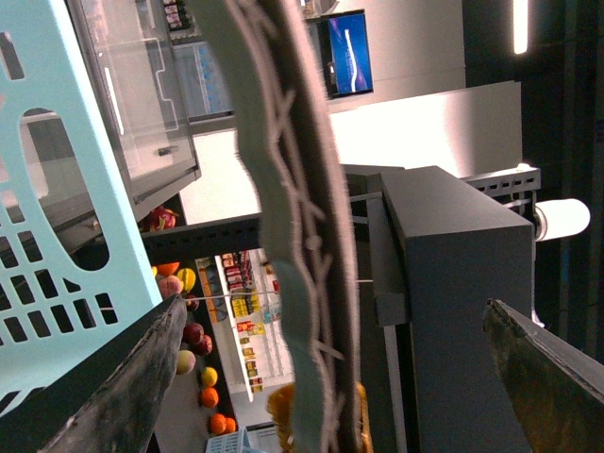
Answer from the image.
farther one between the point at 33,281 and the point at 140,422:
the point at 33,281
closer: the point at 562,210 or the point at 256,81:
the point at 256,81
camera range to the point at 602,381:
2.7 inches
farther item, the point at 409,292 vs the point at 290,161:
the point at 409,292
